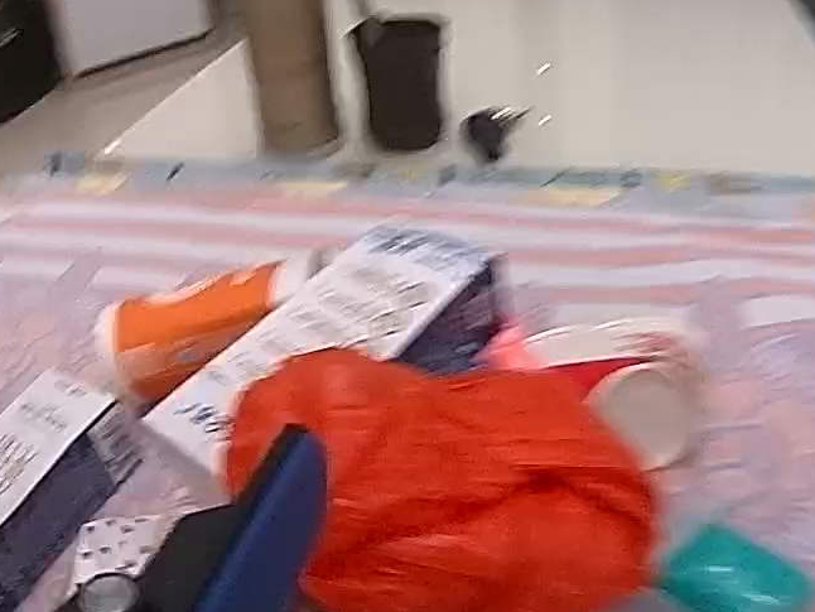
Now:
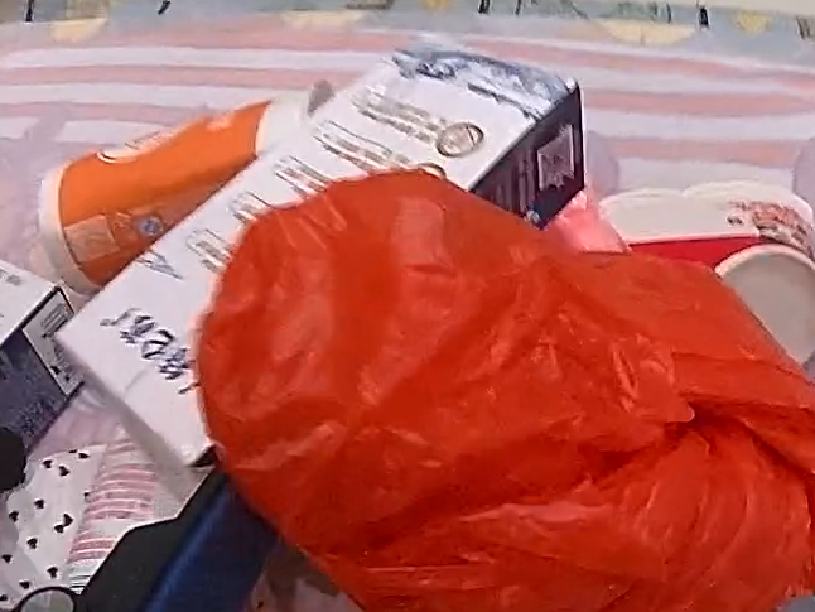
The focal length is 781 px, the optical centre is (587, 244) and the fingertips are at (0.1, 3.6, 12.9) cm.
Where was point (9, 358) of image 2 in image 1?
[77, 452]
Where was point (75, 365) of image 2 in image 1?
[140, 448]
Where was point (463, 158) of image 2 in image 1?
[413, 309]
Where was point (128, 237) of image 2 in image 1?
[170, 362]
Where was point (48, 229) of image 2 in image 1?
[103, 353]
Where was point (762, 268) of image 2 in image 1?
[637, 383]
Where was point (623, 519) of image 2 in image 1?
[477, 543]
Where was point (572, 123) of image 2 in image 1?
[491, 284]
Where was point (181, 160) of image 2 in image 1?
[213, 305]
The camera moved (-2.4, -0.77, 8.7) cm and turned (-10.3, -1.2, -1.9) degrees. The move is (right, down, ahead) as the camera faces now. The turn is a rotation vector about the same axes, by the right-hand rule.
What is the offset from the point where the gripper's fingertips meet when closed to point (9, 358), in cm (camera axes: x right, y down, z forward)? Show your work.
Match in image 1: (77, 452)
Lens distortion: too large to triangulate
Estimated depth: about 20.1 cm
Right of the camera: about -18.9 cm
Down from the camera: about 3.8 cm
From the fingertips = (right, down, depth) - fingertips = (-18.9, 3.8, 20.1) - (0.1, 3.6, 12.9) = (-19.0, 0.2, 7.2) cm
Between the fingers? no
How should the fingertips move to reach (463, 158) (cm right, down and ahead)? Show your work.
Match in image 1: (413, 309)
Lens distortion: too large to triangulate
Estimated depth: about 17.8 cm
Right of the camera = (x - centre x) * depth / focal length = (463 - 587) * 17.8 / 781 = -2.8 cm
Down from the camera = (y - centre y) * depth / focal length = (158 - 244) * 17.8 / 781 = -2.0 cm
From the fingertips = (right, down, depth) - fingertips = (-2.8, -2.0, 17.8) - (0.1, 3.6, 12.9) = (-2.9, -5.6, 4.9) cm
Between the fingers? no
